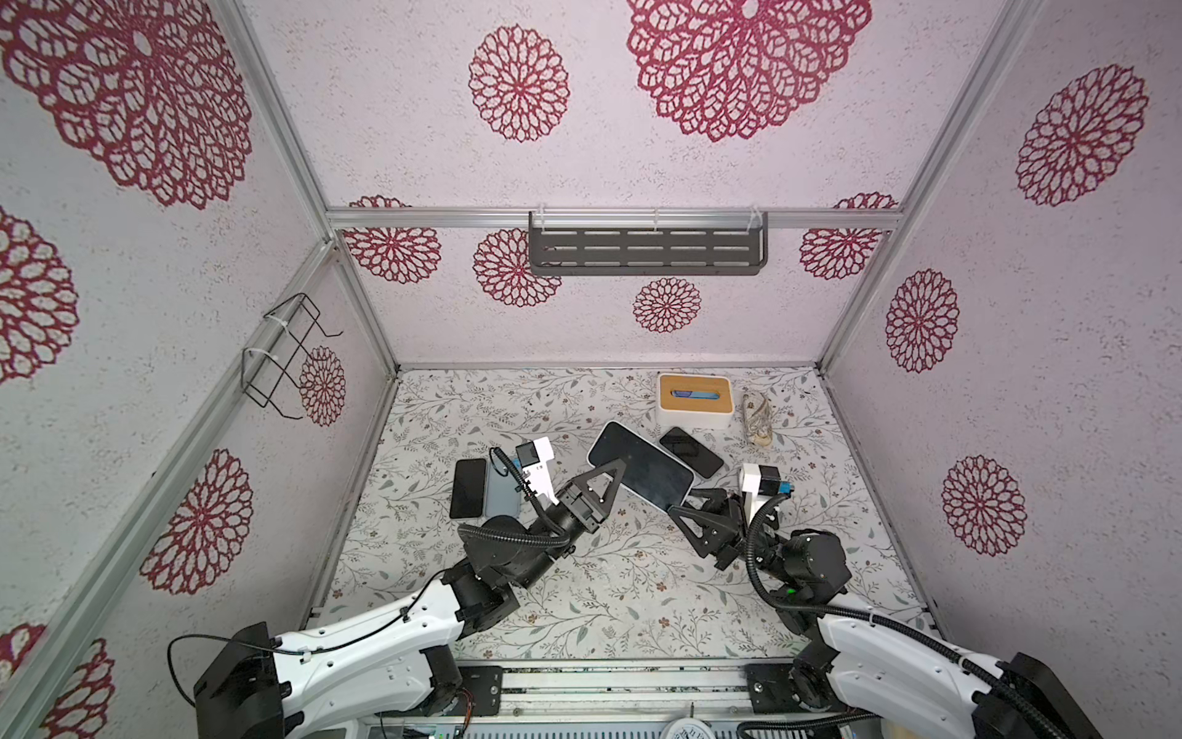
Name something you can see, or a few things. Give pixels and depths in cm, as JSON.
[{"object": "black phone pale green case", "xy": [467, 500], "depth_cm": 97.6}, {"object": "black phone white case", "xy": [651, 469], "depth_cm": 63.9}, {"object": "map print glasses case", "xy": [758, 414], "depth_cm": 109.5}, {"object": "white tissue box wooden lid", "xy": [705, 402], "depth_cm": 108.3}]
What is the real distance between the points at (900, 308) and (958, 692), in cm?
80.2
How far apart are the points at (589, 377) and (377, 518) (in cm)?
59.9
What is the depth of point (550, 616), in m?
0.839
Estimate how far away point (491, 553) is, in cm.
50.3
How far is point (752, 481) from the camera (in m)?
0.586
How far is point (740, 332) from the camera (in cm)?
121.6
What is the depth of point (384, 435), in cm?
110.1
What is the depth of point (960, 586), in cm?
83.7
